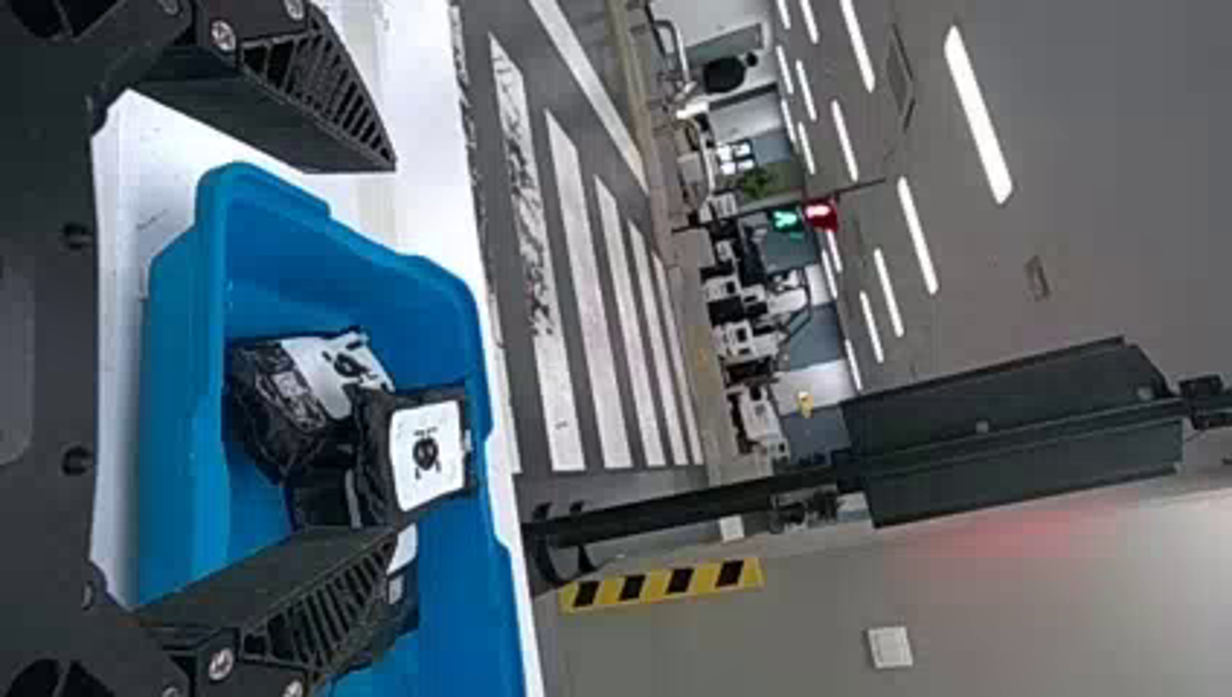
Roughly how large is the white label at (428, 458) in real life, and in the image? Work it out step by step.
Real span ~ 5.3 cm
Edges: (421, 409), (434, 498)
Span in pixels = sqrt((434 - 421)**2 + (498 - 409)**2) = 90 px
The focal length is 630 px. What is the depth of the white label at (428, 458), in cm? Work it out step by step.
Depth = focal length * real span / span in pixels = 630 * 5.3 / 90 = 37.1 cm
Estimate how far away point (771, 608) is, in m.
2.248
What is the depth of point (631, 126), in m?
7.126
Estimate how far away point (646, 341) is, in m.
5.126
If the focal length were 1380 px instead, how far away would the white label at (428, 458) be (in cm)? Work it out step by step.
Depth = focal length * real span / span in pixels = 1380 * 5.3 / 90 = 81.3 cm
